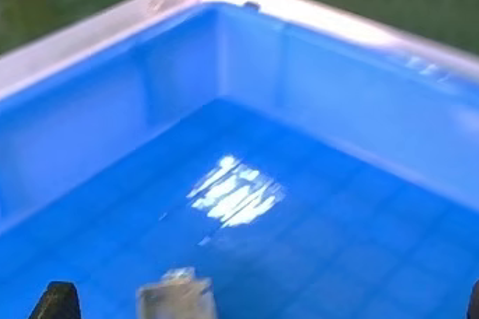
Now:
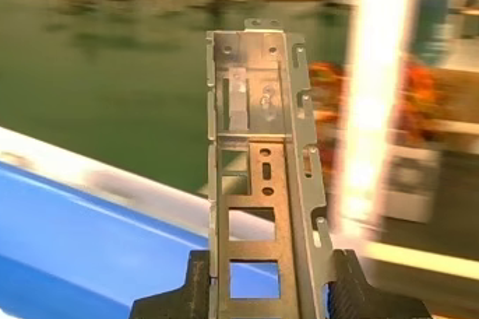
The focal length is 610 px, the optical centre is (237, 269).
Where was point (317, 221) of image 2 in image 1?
moved
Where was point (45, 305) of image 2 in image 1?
[361, 191]
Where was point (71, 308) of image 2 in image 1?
[390, 196]
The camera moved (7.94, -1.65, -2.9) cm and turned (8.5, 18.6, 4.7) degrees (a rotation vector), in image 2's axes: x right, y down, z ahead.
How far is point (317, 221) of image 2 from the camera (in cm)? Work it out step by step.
Match in image 1: it moved, so can't triangulate
Estimated depth ≈ 16.8 cm
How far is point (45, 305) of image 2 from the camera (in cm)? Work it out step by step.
Match in image 1: (361, 191)
Lens distortion: small
Corrected for the turn = (361, 191) rotated by (-8.5, -18.6, -4.7) degrees = (158, 281)
Shift in x = 158 - 45 = 113 px
Pixels from centre = 158 - 237 = -79 px
Depth = (focal length × move right - pixels from centre × move ahead) / shift = (610 × 7.94 - (-79) × (-2.9)) / 113 = (4843.4 - 229.1) / 113 = 4614.3 / 113 = 40.8 cm
